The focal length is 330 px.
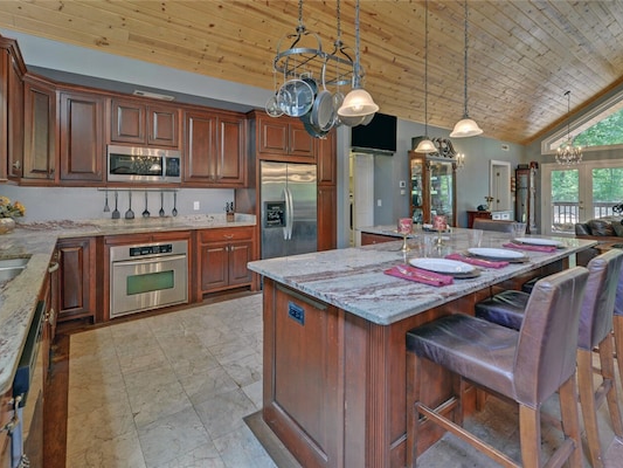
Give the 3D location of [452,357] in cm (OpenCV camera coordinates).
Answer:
(53, 47, 131)

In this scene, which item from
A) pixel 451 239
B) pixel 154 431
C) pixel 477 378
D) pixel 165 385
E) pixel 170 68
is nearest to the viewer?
pixel 477 378

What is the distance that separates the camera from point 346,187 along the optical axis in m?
5.41

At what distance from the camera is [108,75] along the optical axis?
3400mm

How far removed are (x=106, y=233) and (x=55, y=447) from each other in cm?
196

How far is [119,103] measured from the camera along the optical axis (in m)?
3.37

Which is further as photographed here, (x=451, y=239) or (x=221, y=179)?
(x=221, y=179)

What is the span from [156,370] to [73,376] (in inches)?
21.9

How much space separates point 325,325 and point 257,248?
9.81ft

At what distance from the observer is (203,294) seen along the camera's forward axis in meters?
3.90

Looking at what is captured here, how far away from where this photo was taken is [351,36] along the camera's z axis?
4.06 meters

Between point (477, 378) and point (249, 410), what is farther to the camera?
point (249, 410)

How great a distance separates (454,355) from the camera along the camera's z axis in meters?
1.31

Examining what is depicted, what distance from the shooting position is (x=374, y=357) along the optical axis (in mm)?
1253

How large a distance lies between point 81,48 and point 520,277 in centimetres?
448

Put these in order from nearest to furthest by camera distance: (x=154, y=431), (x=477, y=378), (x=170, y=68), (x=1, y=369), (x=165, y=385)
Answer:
(x=1, y=369) < (x=477, y=378) < (x=154, y=431) < (x=165, y=385) < (x=170, y=68)

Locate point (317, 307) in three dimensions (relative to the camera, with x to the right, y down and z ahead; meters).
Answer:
(0.02, 0.31, 1.42)

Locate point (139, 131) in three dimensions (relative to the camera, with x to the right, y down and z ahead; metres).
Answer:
(-1.88, -1.12, 3.52)

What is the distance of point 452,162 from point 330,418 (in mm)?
6879

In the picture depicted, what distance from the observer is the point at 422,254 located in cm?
213

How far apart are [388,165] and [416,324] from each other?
5.43 meters

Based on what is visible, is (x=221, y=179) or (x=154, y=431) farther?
(x=221, y=179)

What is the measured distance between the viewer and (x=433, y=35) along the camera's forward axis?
452cm
